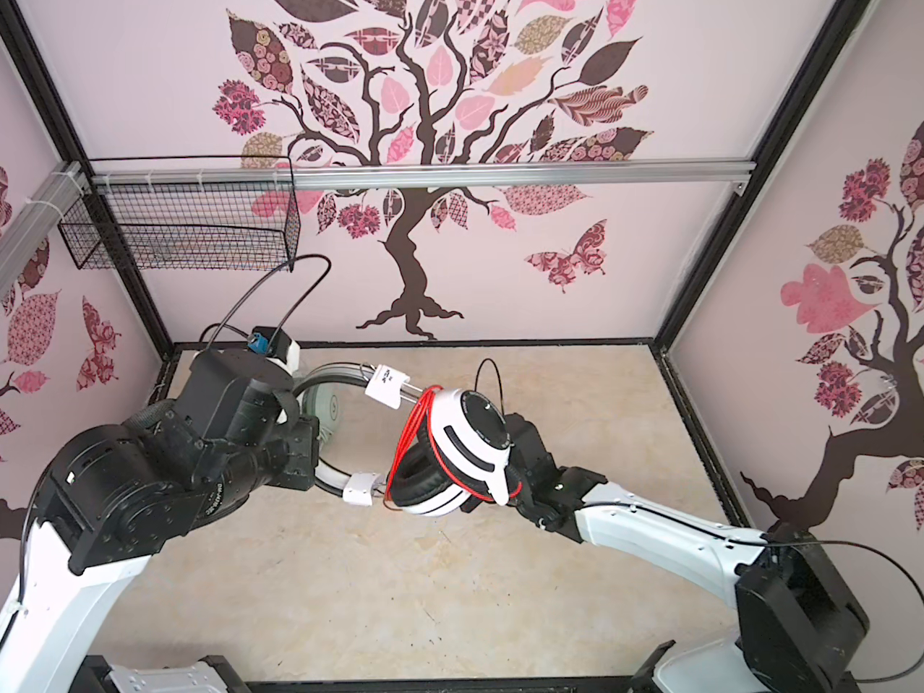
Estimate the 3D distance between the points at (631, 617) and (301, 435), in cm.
68.4
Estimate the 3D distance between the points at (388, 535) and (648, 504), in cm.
48.7
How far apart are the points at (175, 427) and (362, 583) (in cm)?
60.2
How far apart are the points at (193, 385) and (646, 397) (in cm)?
103.8
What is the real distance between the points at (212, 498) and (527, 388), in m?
0.891
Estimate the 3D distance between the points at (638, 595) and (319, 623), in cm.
52.2
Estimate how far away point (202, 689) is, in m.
0.603
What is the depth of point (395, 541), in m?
0.924
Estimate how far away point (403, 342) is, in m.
1.262
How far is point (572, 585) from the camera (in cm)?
87.8
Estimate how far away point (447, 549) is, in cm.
91.9
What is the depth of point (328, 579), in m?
0.897
